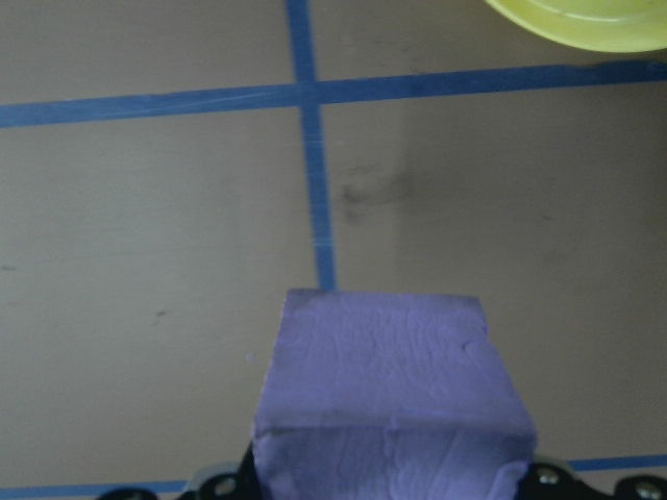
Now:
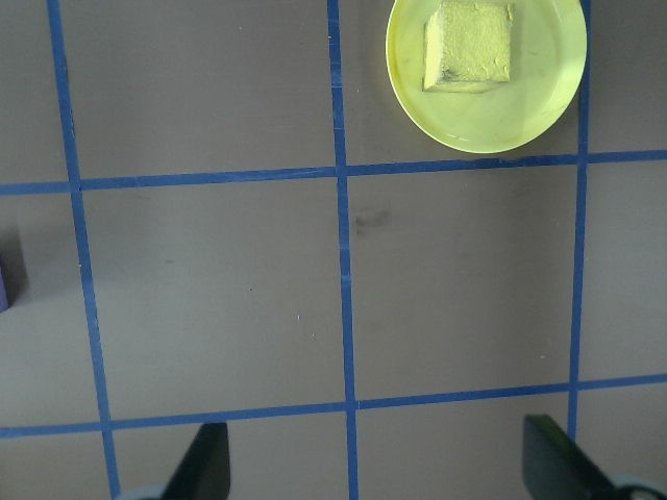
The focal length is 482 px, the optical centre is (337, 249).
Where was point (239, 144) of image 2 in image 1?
[92, 41]
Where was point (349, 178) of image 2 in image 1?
[325, 109]
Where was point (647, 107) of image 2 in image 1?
out of view
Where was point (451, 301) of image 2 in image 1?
[518, 332]
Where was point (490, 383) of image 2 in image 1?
[571, 452]
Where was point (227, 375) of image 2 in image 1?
[140, 437]
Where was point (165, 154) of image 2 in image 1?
out of view
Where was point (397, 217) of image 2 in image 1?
[424, 185]
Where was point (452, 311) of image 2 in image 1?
[519, 349]
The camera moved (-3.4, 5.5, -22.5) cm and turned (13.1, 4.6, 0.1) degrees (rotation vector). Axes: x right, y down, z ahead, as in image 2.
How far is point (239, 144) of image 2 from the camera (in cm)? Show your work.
In image 1: (92, 41)
Lens distortion: small
Without the rotation = (92, 41) rotated by (-13.1, -4.6, -0.1) degrees = (60, 156)
Disparity in x = 60 - 239 = -179 px
Pixels from centre = 60 - 337 = -277 px
Depth = (focal length * move right - pixels from centre * move ahead) / disparity = (482 * (-3.4) - (-277) * (-22.5)) / (-179) = (-1638.8 - 6232.5) / (-179) = -7871.3 / (-179) = 44.0 cm
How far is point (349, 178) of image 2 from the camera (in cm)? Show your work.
In image 1: (325, 109)
Lens distortion: small
Without the rotation = (325, 109) rotated by (-13.1, -4.6, -0.1) degrees = (287, 223)
Disparity in x = 287 - 349 = -62 px
Pixels from centre = 287 - 337 = -50 px
Depth = (focal length * move right - pixels from centre * move ahead) / disparity = (482 * (-3.4) - (-50) * (-22.5)) / (-62) = (-1638.8 - 1125) / (-62) = -2763.8 / (-62) = 44.6 cm
